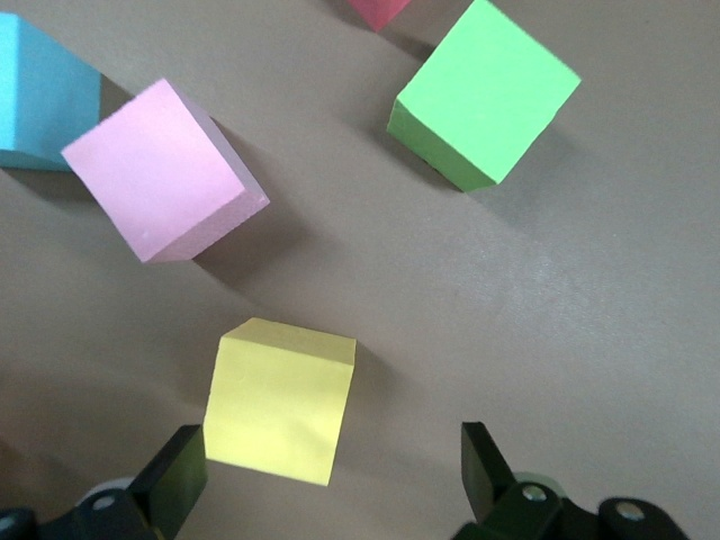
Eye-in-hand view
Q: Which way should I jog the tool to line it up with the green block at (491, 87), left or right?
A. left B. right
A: B
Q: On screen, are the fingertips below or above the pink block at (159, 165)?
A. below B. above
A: A
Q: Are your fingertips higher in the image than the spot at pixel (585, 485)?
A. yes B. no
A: A
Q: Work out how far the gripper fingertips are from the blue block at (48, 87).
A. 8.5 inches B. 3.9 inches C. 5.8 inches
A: A
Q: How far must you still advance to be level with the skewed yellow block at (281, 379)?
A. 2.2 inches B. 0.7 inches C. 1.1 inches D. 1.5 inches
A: D
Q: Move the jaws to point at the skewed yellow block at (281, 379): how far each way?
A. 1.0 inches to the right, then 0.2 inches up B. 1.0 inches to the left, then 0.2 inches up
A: B
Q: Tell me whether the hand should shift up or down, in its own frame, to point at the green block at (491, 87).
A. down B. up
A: B
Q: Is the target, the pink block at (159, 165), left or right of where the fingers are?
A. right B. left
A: B
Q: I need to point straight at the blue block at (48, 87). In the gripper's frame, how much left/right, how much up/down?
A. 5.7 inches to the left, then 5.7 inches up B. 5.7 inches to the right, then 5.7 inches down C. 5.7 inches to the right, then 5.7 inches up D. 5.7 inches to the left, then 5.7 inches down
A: A
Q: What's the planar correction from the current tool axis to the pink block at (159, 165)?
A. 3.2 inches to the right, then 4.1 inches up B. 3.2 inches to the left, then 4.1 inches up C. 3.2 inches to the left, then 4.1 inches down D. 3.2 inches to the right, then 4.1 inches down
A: B
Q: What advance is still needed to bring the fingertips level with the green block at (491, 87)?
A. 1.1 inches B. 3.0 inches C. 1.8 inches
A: C
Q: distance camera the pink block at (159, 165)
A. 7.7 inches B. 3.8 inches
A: A
